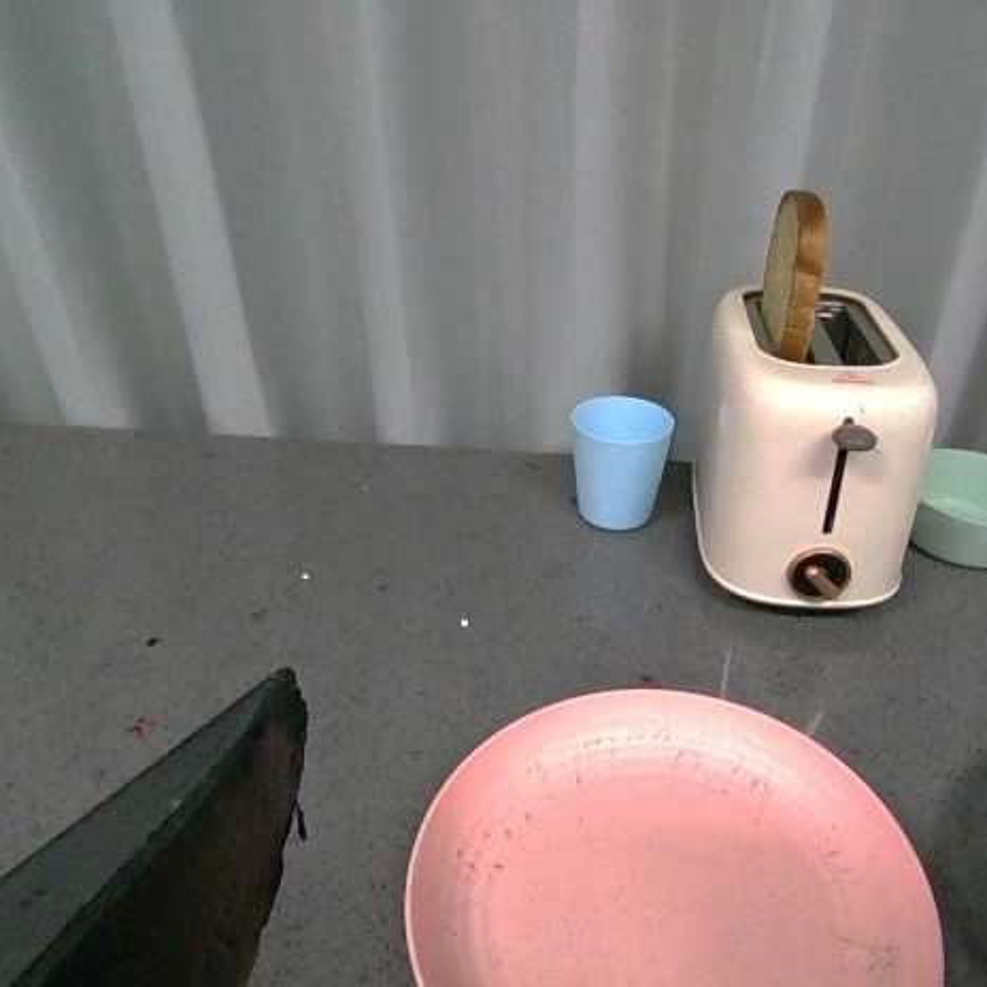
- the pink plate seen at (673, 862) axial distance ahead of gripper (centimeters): 19.1
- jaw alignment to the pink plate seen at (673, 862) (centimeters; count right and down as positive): (3.8, 27.3)
